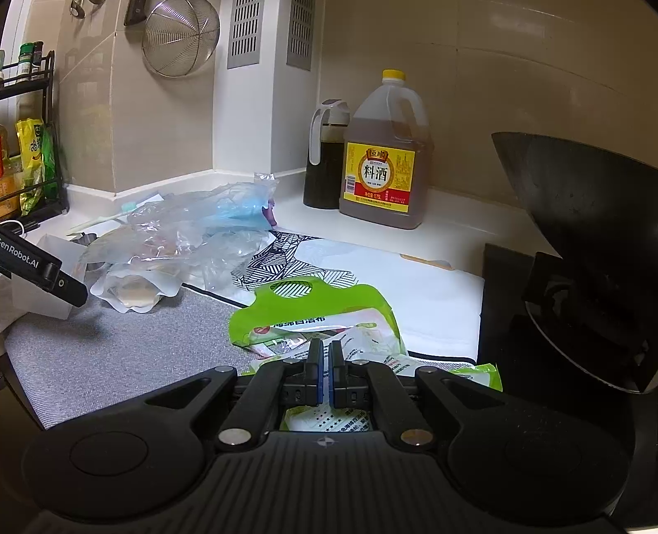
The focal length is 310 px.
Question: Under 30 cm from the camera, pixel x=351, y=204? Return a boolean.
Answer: False

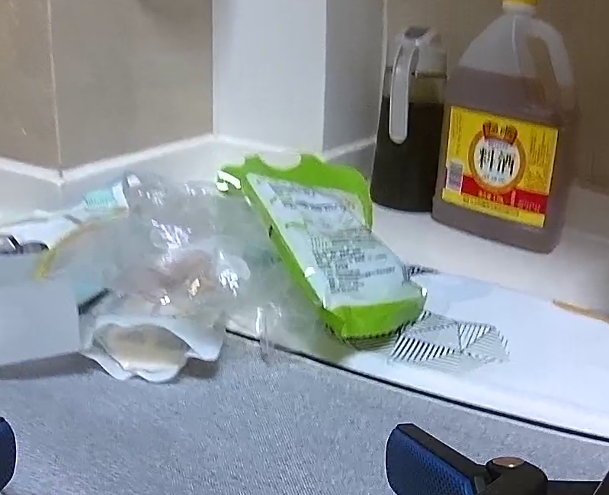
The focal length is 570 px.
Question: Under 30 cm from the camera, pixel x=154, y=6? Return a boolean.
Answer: False

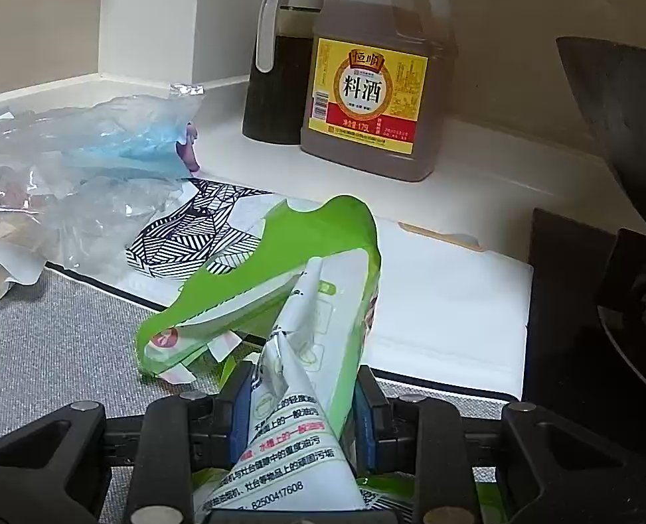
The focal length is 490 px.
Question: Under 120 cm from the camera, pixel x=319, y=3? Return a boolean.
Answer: True

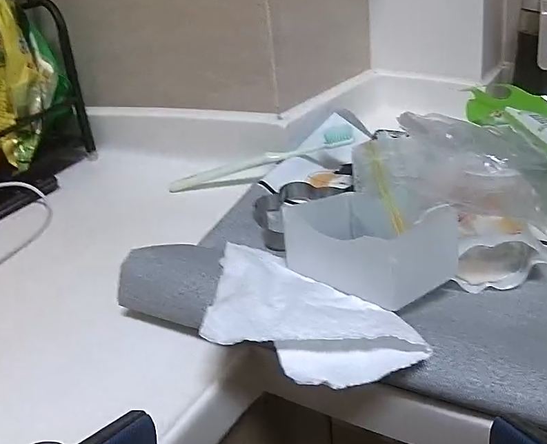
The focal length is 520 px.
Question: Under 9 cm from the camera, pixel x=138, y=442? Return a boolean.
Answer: False

